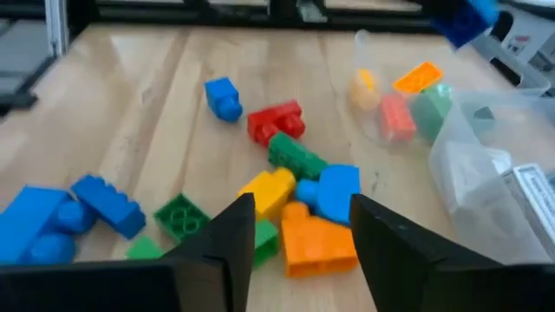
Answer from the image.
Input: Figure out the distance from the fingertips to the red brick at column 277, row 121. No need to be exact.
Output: ~22 cm
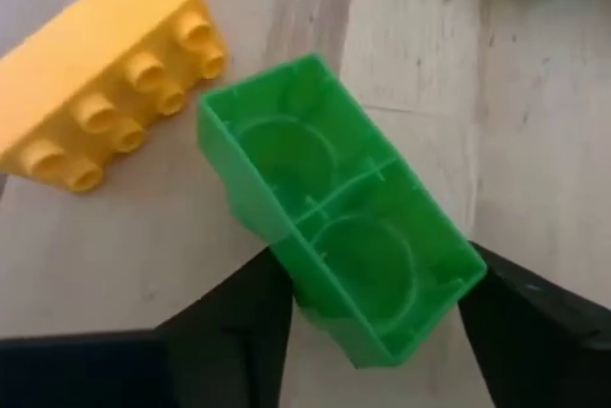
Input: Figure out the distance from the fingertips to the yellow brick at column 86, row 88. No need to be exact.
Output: ~8 cm
